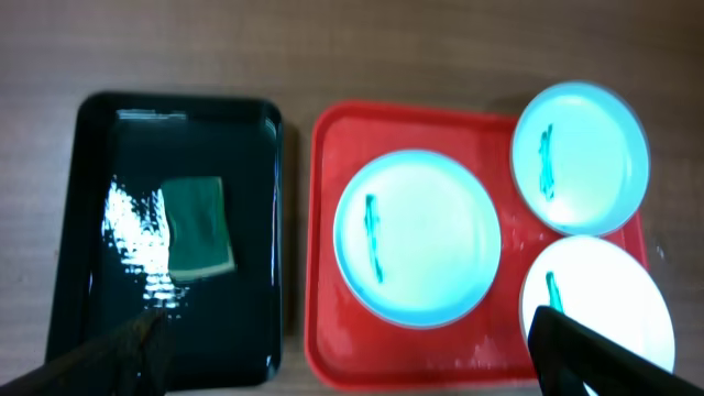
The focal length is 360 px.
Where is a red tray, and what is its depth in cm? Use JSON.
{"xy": [370, 355], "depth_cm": 36.0}
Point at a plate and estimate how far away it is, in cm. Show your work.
Location: (416, 234)
Edges: (416, 151), (416, 327)
Apparent size = 327 − 151 = 176 px
Actual size ≈ 18.6 cm
Depth = focal length × actual size / apparent size = 360 × 18.6 / 176 = 38.0 cm
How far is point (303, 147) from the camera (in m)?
0.394
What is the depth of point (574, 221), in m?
0.428
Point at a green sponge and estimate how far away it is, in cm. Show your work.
Location: (201, 259)
Edges: (194, 178), (202, 277)
Apparent size = √((202 − 194)² + (277 − 178)²) = 99 px
Actual size ≈ 9.3 cm
Depth = focal length × actual size / apparent size = 360 × 9.3 / 99 = 33.8 cm
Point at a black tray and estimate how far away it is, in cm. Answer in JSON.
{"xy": [155, 138], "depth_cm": 36.3}
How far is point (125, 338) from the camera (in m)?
0.076
